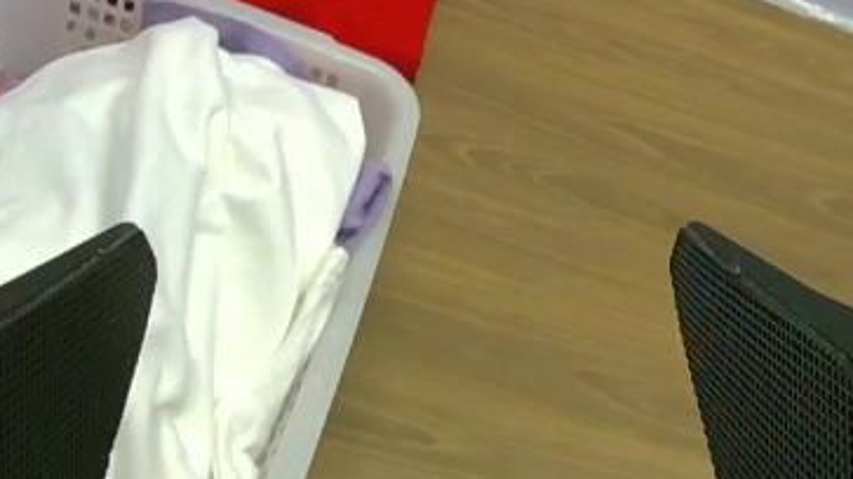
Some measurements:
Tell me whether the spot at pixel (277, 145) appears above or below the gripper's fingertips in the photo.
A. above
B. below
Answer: A. above
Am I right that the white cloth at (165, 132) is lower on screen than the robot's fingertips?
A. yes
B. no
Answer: B. no
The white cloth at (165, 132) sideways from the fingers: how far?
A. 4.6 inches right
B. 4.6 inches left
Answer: B. 4.6 inches left
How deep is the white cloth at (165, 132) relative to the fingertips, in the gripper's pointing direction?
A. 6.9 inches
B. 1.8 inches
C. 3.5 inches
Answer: A. 6.9 inches
